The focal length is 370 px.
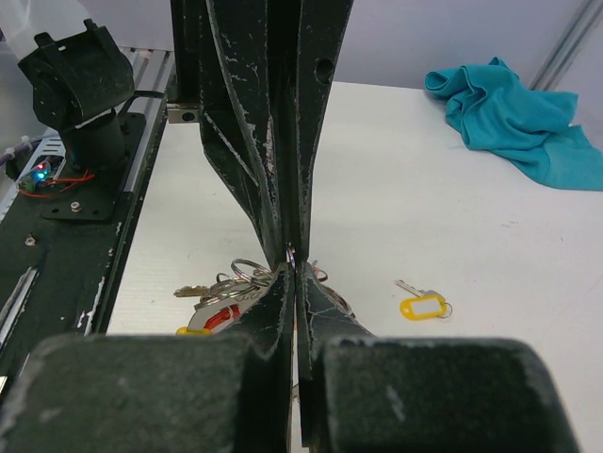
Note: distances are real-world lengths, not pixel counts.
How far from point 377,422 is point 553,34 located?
873 millimetres

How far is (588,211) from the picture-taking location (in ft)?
1.644

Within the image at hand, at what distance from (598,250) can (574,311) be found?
12.0 centimetres

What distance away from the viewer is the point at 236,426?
0.032 m

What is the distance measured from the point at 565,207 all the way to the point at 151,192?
545 mm

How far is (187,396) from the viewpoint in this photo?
0.031 metres

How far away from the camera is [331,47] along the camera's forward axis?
0.138 metres

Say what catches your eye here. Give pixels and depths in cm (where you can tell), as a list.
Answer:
- yellow-tagged key [423,306]: 36.7 cm
- red tag [223,320]
- metal key [193,292]: 34.9 cm

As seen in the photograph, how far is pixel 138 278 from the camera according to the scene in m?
0.352

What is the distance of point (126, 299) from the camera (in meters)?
0.337

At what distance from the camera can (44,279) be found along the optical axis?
335 millimetres

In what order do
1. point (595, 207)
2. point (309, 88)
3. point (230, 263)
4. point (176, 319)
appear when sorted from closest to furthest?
point (309, 88) < point (176, 319) < point (230, 263) < point (595, 207)

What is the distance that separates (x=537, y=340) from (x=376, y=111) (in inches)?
15.73

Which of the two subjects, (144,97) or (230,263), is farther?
(144,97)

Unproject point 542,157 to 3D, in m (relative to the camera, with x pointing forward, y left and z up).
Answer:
(0.544, -0.360, 0.105)

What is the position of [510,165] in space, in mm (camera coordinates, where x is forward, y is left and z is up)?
(549, -314, 93)

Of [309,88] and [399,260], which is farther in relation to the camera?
[399,260]

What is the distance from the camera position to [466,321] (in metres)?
0.364
